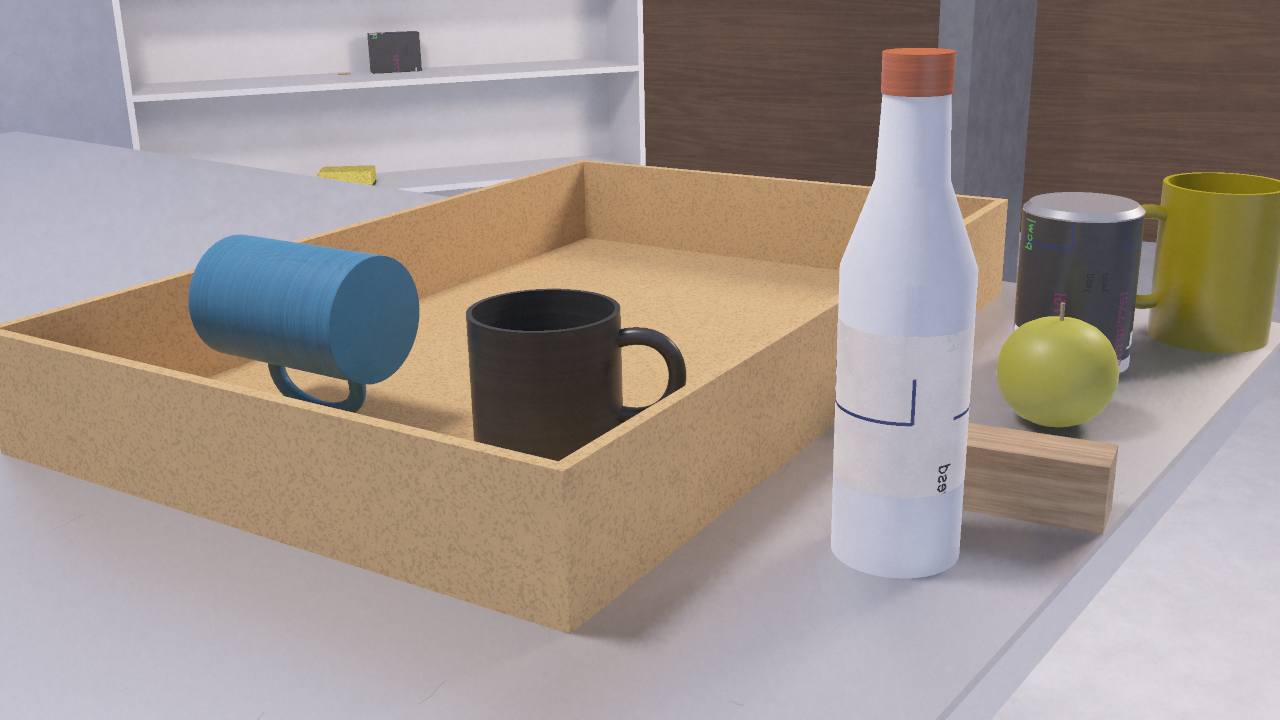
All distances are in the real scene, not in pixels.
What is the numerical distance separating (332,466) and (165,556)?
10.0 centimetres

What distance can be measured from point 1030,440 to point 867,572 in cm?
12.1

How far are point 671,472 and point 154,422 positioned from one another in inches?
10.62

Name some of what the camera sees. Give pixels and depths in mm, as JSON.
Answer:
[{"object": "block", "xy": [1039, 477], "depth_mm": 631}, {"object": "can", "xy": [1081, 263], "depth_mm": 799}]

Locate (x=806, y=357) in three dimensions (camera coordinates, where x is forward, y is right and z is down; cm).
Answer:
(71.6, 9.2, -0.1)

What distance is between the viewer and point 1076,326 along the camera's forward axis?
73.7 cm

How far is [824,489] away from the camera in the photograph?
680 mm

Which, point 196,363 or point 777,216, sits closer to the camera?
point 196,363

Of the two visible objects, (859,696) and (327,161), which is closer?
(859,696)

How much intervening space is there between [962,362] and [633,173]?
0.647 metres

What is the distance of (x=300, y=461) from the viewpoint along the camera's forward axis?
23.94 inches

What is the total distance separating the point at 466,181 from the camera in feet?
7.471

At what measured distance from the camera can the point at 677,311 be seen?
0.984 m

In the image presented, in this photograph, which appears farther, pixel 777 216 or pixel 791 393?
pixel 777 216

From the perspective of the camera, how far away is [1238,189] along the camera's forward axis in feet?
2.987

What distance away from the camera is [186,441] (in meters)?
0.651

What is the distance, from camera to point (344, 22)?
2.273 m

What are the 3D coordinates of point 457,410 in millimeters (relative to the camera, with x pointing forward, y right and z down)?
(793, -112, 31)
